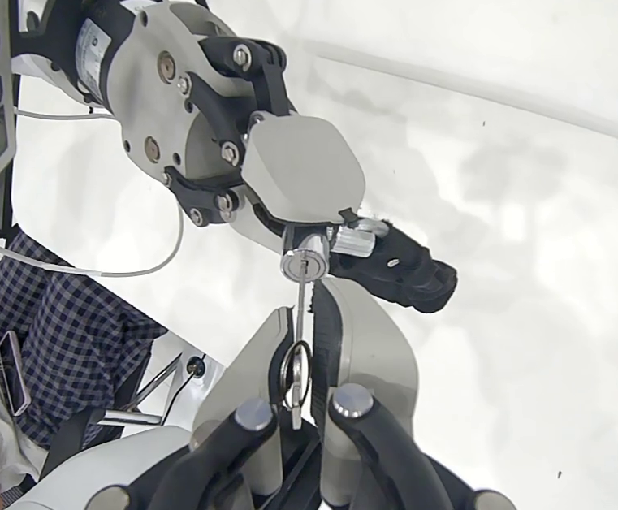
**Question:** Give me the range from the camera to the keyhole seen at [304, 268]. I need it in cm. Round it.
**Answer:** 15 cm, roughly.

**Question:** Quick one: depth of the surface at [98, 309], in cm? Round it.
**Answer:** 63 cm, roughly.

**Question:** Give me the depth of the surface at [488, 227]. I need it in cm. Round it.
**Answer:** About 33 cm from the camera.

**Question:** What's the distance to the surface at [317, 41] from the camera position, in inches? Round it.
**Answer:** It's about 13 in away.

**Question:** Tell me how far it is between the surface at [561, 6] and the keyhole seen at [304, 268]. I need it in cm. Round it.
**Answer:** About 27 cm apart.

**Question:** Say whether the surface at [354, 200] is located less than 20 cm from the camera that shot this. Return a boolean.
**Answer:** true

